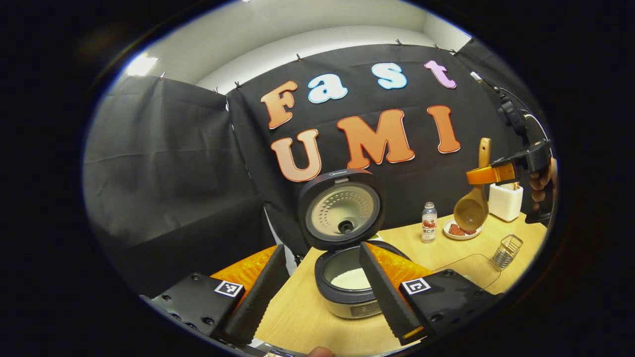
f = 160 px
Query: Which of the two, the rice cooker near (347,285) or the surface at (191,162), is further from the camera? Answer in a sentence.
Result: Comparing how far the rice cooker near (347,285) and the surface at (191,162) are from the camera, the farther is the surface at (191,162).
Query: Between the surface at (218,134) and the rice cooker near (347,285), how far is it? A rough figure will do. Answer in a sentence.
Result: The 3D distance between the rice cooker near (347,285) and the surface at (218,134) comes to 1.14 metres.
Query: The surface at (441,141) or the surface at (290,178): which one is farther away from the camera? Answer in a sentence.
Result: Of the surface at (441,141) and the surface at (290,178), the one sitting further away is the surface at (290,178).
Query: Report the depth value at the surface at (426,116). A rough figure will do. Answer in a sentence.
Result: The image puts the surface at (426,116) at a depth of 0.63 metres.
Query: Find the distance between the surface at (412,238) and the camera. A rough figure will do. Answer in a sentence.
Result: From the look of it, the surface at (412,238) is 0.59 metres from the camera.
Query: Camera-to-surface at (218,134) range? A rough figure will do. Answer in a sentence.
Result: In camera coordinates, the surface at (218,134) has a depth of 0.87 metres.
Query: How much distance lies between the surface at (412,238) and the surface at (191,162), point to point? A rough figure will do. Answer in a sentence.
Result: The segment joining the surface at (412,238) and the surface at (191,162) has a length of 1.18 metres.
